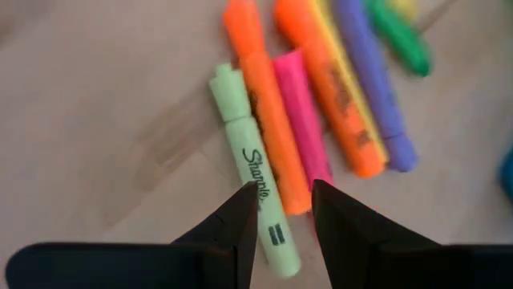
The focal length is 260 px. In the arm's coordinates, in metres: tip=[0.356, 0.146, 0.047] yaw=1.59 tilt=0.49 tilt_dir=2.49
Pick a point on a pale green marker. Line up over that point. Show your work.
Pale green marker: pixel (248, 150)
Spot straight below the gripper: (248, 177)
Gap right in the picture ≈ -0.005 m
Gap up in the picture ≈ 0.016 m
Picture right, in the arm's axes = (cos(yaw), sin(yaw)) = (cos(1.59), sin(1.59)) = (-0.019, 1.000)
Picture up, in the arm's axes = (-sin(yaw), cos(yaw)) = (-1.000, -0.019)
Move = gap right · picture right + gap up · picture up = -0.005 · (-0.019, 1.000) + 0.016 · (-1.000, -0.019) = (-0.016, -0.005) m
Target = tip + move = (0.356, 0.146) + (-0.016, -0.005) = (0.340, 0.141) m
Length of the move = √((-0.016)² + (-0.005)²) = 0.017 m
Already lined up (within 0.02 m)? 0.017 < 0.02, so yes
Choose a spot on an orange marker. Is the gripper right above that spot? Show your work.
Orange marker: pixel (276, 132)
Spot straight below the gripper: (248, 177)
Gap right in the picture ≈ 0.012 m
Gap up in the picture ≈ 0.026 m
Picture right, in the arm's axes = (cos(yaw), sin(yaw)) = (cos(1.59), sin(1.59)) = (-0.019, 1.000)
Picture up, in the arm's axes = (-sin(yaw), cos(yaw)) = (-1.000, -0.019)
Move = gap right · picture right + gap up · picture up = 0.012 · (-0.019, 1.000) + 0.026 · (-1.000, -0.019) = (-0.026, 0.012) m
Target = tip + move = (0.356, 0.146) + (-0.026, 0.012) = (0.330, 0.158) m
Length of the move = √((-0.026)² + 0.012²) = 0.029 m
Lined up (within 0.02 m)? 0.029 ≥ 0.02, so no
